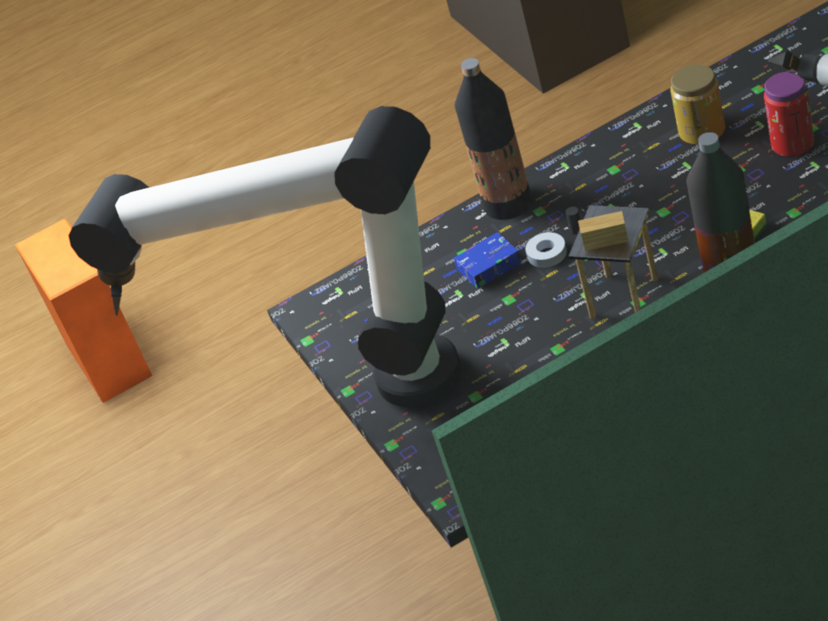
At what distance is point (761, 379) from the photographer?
106.33 inches

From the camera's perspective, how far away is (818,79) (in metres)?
2.980

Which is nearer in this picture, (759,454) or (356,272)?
(759,454)

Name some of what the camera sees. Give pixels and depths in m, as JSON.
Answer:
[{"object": "cylinder", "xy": [573, 219], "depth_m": 3.217}, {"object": "jar", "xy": [697, 103], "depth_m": 3.263}]

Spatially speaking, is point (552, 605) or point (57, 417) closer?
point (552, 605)

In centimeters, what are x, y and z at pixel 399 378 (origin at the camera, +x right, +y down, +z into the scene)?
(-2.4, 11.0, 303.6)

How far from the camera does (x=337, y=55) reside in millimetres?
4912

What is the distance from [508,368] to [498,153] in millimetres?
400

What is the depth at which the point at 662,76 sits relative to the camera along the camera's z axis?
4.514 metres

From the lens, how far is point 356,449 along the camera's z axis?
385.9 centimetres

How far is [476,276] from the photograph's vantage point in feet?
10.442

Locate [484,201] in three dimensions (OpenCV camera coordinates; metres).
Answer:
(0.124, -0.191, 3.308)

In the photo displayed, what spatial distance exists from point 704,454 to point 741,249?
1.265 ft

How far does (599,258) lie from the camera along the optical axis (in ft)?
9.721

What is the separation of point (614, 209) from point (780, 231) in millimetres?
497

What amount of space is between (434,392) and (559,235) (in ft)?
1.298

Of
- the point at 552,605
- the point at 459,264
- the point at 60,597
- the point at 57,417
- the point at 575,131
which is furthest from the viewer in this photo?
the point at 575,131

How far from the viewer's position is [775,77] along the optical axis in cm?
320.1
